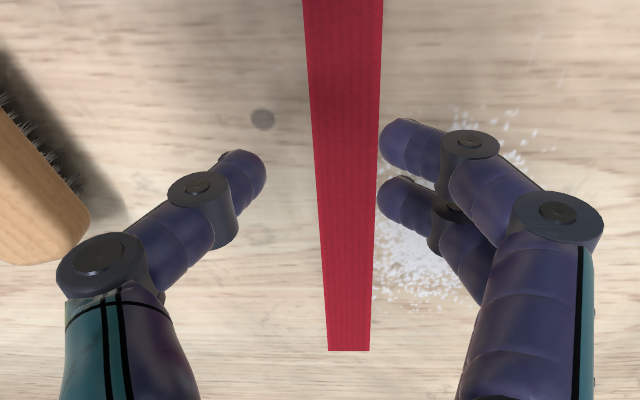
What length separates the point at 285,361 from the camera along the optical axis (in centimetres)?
25.6

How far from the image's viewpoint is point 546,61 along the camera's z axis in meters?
0.13

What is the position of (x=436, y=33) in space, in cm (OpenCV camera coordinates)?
(3.8, -5.4, 13.0)

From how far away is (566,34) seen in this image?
0.422ft

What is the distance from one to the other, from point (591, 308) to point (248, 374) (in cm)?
25.6

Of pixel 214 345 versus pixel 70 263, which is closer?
pixel 70 263

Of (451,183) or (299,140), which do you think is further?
(299,140)

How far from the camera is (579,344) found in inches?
1.65

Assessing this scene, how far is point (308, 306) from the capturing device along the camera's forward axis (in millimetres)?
220

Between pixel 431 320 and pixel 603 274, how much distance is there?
0.09m

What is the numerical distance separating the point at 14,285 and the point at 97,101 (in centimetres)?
13.7

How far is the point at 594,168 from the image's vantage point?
159 millimetres

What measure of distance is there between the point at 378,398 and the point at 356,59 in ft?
0.78

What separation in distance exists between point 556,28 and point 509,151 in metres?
0.04

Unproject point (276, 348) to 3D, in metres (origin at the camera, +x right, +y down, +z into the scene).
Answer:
(-0.027, 0.091, 0.247)

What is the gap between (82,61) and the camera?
0.14 metres

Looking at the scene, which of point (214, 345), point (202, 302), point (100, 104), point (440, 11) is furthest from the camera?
point (214, 345)

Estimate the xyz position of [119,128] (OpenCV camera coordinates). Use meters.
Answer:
(-0.078, -0.028, 0.156)

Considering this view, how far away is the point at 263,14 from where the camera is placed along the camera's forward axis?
0.13 m

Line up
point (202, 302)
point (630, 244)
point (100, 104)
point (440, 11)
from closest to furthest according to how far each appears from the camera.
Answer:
point (440, 11) < point (100, 104) < point (630, 244) < point (202, 302)

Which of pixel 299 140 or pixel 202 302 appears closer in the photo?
pixel 299 140

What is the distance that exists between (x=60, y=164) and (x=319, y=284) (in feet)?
0.42

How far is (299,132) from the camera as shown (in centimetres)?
15.4
